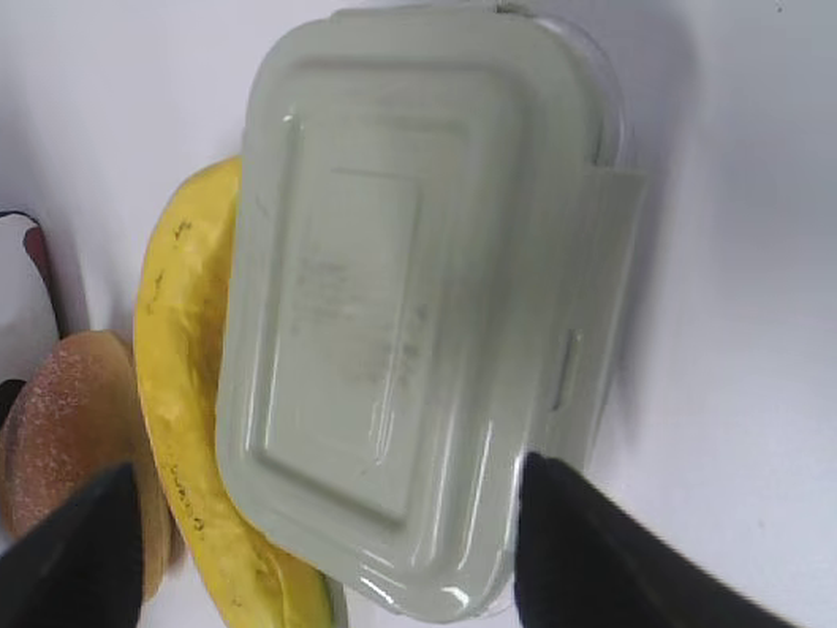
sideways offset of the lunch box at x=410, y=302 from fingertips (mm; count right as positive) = 20
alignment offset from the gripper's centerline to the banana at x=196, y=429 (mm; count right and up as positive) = (-44, -66)
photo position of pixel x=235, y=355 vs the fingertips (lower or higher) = higher
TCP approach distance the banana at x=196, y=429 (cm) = 14
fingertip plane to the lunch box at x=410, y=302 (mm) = 66
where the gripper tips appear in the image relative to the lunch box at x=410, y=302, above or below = below
